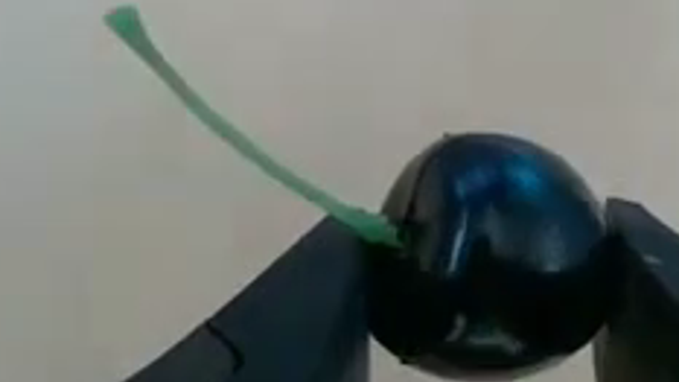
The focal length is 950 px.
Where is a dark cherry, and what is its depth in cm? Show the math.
Position in the image: (493, 290)
Endpoints: (368, 256), (613, 256)
Size in the image = 613 - 368 = 245 px
Physical size: about 2.3 cm
Distance = focal length * physical size / size in the image = 950 * 2.3 / 245 = 8.9 cm
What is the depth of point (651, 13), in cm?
20.0
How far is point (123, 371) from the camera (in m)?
0.171
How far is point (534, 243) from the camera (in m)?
0.086
